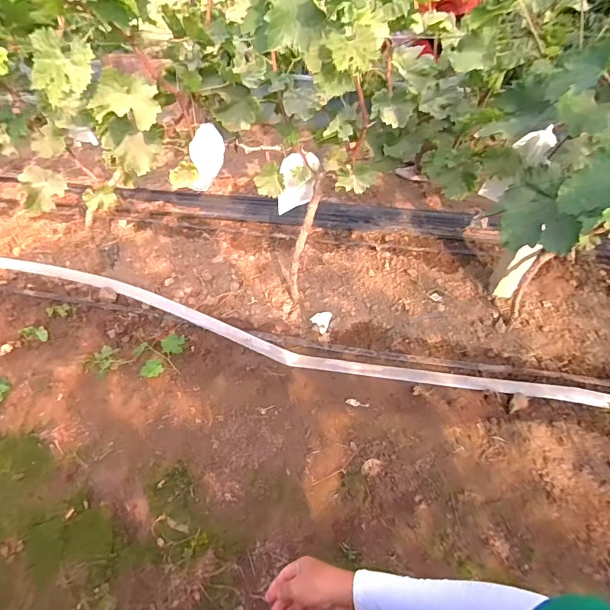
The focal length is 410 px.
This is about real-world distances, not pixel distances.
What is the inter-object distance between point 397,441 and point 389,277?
0.900 metres

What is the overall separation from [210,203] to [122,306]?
1028 millimetres

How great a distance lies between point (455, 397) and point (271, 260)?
48.30 inches

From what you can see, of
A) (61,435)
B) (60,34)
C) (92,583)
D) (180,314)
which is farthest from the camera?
(180,314)

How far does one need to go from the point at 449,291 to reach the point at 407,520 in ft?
3.825

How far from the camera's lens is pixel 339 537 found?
1.446 meters

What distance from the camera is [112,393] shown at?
178.7 cm

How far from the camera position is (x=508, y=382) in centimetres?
181.5

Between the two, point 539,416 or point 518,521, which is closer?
point 518,521

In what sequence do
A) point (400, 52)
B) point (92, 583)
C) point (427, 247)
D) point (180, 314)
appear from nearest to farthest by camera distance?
point (400, 52) → point (92, 583) → point (180, 314) → point (427, 247)

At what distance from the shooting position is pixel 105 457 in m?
1.626

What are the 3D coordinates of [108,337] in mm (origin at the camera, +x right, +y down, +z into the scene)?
(-925, 154, 1952)

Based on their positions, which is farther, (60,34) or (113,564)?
(113,564)

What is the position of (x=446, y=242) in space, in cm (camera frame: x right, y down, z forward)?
(85.5, -38.0, 250.2)

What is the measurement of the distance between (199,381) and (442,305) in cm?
122.8

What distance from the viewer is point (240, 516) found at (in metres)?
1.499

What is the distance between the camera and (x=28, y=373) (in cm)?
186.8

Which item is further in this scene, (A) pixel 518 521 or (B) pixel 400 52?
(A) pixel 518 521

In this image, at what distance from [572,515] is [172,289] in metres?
1.993

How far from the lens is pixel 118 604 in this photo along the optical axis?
131.4 centimetres

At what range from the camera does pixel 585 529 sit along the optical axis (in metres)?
1.498

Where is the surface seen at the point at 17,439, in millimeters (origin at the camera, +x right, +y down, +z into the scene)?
(-1161, 545, 1676)

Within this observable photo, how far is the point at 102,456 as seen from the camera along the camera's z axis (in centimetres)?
162.8
